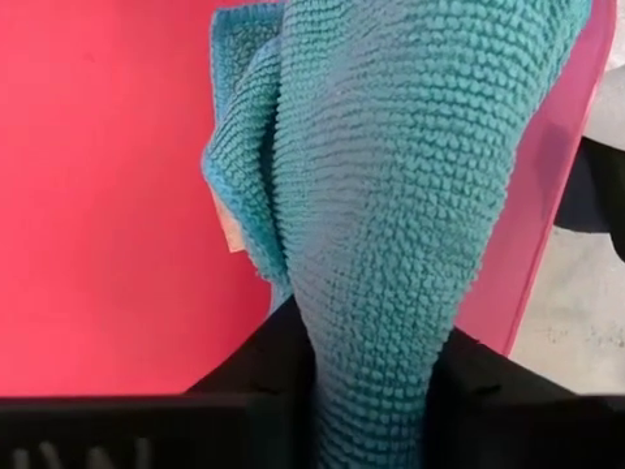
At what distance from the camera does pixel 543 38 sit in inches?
2.60

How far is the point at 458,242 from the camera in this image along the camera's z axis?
2.65 inches

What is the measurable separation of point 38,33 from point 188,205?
6.2 centimetres

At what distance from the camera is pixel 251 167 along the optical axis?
0.097m

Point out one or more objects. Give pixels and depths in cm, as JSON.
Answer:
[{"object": "teal towel", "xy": [384, 183], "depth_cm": 6.8}, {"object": "basket", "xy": [38, 196], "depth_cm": 12.4}]

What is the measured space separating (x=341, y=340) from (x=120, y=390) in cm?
11.0

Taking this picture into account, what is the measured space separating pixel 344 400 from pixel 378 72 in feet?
0.177

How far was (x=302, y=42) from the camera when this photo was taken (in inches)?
3.29

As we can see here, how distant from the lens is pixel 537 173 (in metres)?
0.103

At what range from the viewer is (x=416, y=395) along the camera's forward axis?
2.80 inches

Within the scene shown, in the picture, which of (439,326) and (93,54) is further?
(93,54)

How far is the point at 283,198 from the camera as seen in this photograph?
94mm

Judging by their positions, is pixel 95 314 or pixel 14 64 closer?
pixel 14 64

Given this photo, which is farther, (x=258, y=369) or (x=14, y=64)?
(x=14, y=64)

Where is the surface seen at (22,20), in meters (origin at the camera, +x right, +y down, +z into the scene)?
(-0.079, -0.059, 0.113)

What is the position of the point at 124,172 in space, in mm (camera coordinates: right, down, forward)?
(-58, -19, 128)

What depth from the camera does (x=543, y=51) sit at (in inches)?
2.62

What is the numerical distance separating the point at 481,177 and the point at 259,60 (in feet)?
0.185
